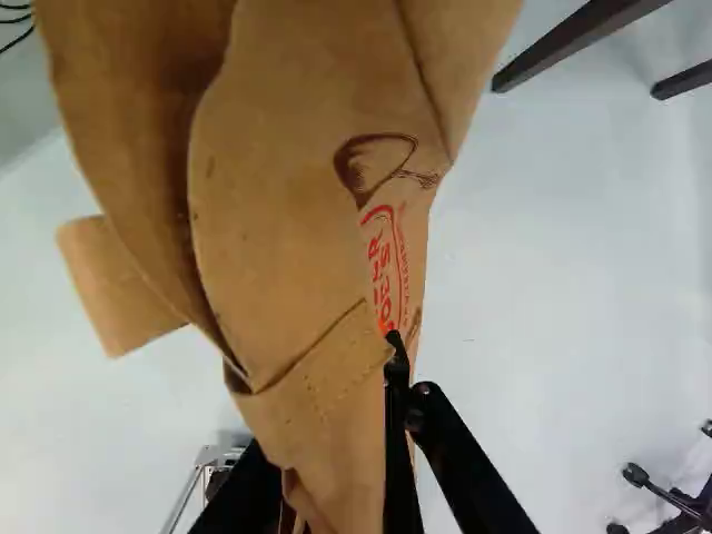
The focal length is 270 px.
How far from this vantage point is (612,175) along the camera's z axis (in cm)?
66.2

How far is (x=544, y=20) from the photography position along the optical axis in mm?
551

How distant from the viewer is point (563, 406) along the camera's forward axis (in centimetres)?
85.6

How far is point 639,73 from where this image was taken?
1.962 ft

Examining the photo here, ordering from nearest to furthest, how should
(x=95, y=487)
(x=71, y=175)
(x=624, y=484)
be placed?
(x=71, y=175)
(x=95, y=487)
(x=624, y=484)

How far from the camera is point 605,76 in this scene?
59.4cm

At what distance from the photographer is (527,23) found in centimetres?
55.0

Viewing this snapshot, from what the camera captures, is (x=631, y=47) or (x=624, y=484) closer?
(x=631, y=47)

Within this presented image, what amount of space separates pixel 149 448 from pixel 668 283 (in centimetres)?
160.3

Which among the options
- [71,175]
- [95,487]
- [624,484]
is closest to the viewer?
[71,175]

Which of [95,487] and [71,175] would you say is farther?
[95,487]

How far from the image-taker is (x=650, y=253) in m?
0.733

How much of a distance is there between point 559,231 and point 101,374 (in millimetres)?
1255

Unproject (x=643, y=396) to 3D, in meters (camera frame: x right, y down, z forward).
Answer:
(0.947, 0.408, 0.881)

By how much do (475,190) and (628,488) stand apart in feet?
4.502

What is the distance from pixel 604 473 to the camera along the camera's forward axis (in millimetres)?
971

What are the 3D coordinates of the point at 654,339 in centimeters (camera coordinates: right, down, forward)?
(91.3, 19.7, 81.9)

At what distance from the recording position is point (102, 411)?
709 millimetres

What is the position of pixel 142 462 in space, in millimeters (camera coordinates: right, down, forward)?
(-664, 547, 766)

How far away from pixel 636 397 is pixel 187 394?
4.669 feet

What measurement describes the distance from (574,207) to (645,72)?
34.6cm

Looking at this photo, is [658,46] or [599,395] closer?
[658,46]

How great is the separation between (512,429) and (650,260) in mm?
652
